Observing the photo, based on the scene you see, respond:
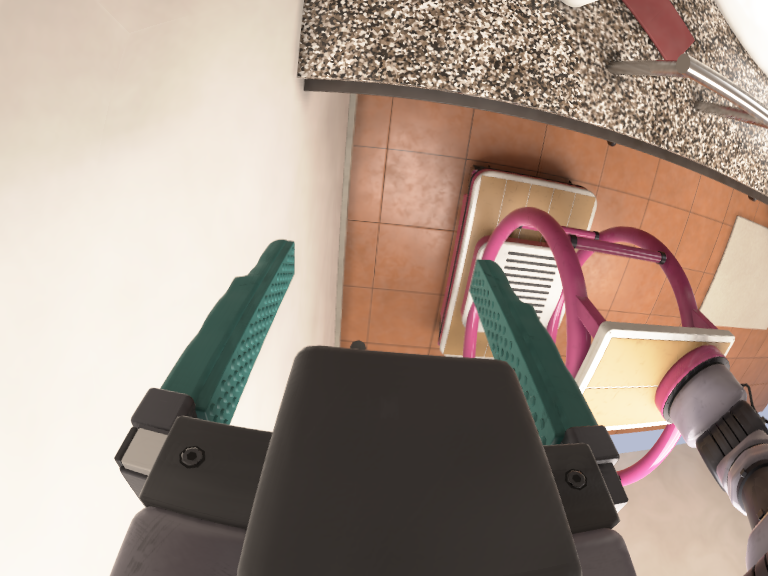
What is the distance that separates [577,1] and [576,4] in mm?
15

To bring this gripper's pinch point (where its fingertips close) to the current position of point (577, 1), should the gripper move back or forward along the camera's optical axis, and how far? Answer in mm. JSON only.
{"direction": "forward", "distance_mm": 197}

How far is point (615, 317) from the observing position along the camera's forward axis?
1.70 meters

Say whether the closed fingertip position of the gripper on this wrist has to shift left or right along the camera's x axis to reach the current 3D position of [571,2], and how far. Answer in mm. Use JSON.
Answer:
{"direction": "right", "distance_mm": 265}

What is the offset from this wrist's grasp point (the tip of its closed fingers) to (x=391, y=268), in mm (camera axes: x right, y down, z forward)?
(31, -72, 1416)

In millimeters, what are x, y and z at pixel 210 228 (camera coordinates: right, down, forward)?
(-140, -48, 280)

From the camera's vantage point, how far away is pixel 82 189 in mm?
126

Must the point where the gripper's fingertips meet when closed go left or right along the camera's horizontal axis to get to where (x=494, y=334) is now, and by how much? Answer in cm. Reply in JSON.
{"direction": "right", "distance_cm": 4.0}

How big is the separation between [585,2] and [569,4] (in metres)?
0.04

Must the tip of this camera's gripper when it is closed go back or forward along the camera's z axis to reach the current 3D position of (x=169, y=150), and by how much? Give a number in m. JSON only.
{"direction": "forward", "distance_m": 0.029}

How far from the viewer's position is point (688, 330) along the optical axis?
0.54 m

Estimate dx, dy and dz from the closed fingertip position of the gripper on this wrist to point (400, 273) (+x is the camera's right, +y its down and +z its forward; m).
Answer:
(0.070, -0.052, 1.427)

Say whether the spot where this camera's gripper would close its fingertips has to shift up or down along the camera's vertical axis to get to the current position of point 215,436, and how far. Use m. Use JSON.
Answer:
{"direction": "down", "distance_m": 0.036}

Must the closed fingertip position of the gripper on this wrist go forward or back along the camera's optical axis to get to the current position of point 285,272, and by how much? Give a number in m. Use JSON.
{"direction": "back", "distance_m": 0.018}

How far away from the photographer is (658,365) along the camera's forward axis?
1.826 feet

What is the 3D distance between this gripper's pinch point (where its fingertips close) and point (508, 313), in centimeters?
6.3

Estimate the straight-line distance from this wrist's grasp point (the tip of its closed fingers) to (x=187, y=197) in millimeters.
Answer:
160

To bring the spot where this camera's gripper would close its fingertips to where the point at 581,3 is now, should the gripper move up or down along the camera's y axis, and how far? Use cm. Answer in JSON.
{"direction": "up", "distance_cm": 38.6}

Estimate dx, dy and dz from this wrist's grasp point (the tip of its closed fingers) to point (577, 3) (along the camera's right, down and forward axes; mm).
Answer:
(271, -389, 205)
